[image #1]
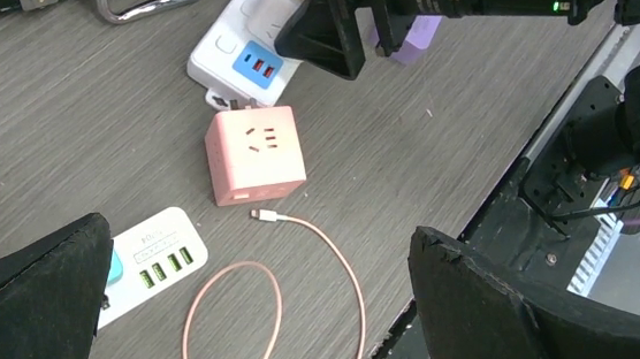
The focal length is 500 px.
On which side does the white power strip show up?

left

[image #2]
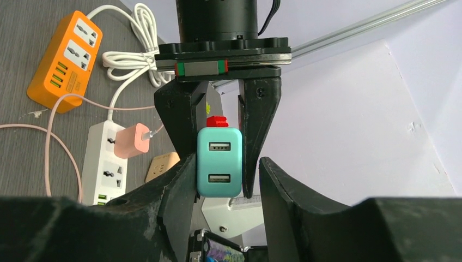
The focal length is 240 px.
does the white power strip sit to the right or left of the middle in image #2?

left

